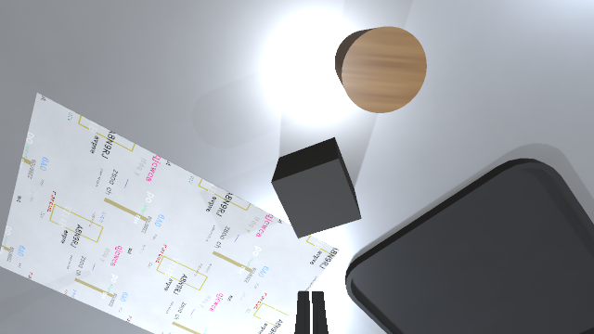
Q: Before grasping the block at <316, 188>, what lateral and vertical alignment move is needed? In mm, please.
A: 5 to the right and 7 up
Q: Along the tool's pointing axis, how far past the tip is the block at <316, 188>? In mm, please. Number only.
A: 92
Q: Where does the cylinder at <380, 68> sit, left or right, with respect to the gripper?
A: right
Q: In which direction and by how much should the end effector translate sideways to align with the tray at <486, 261>? In mm, please.
A: 167 to the right
